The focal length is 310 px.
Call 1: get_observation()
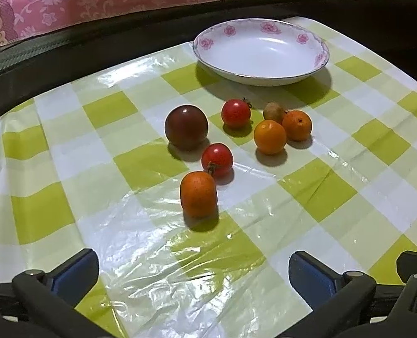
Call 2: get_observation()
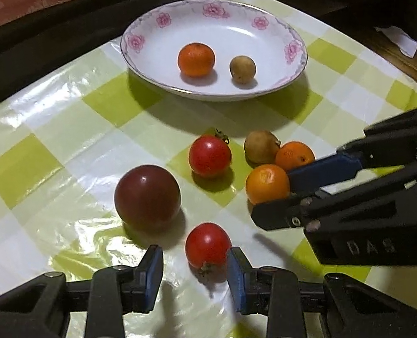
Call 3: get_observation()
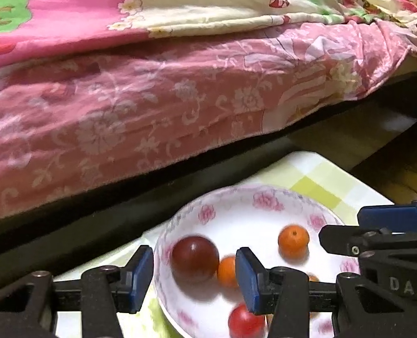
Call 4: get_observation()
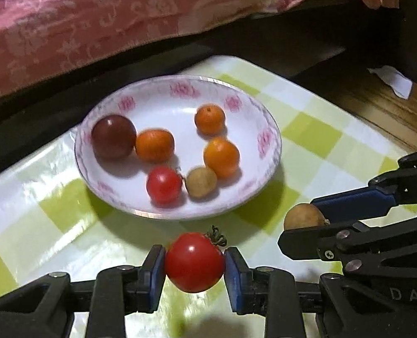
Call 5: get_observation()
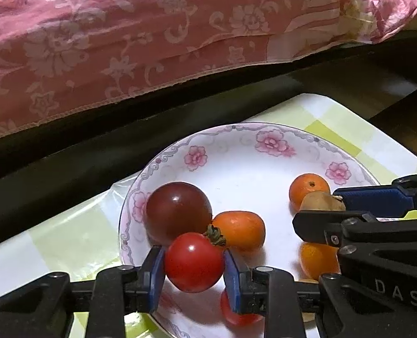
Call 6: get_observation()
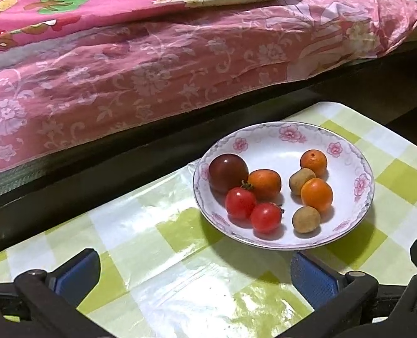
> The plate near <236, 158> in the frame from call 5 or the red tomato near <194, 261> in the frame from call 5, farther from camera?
The plate
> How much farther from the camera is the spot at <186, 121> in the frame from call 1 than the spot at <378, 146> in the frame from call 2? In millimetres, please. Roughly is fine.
126 mm
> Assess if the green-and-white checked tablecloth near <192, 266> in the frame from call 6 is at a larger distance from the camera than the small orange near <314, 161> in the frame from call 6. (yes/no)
No
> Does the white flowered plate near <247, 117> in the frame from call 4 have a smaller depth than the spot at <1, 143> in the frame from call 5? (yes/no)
No
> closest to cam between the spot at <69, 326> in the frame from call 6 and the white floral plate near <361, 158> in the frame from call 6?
The spot at <69, 326> in the frame from call 6
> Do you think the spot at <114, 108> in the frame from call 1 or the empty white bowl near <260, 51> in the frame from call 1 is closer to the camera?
The spot at <114, 108> in the frame from call 1
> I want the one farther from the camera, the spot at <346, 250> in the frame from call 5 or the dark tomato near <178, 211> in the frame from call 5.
The dark tomato near <178, 211> in the frame from call 5
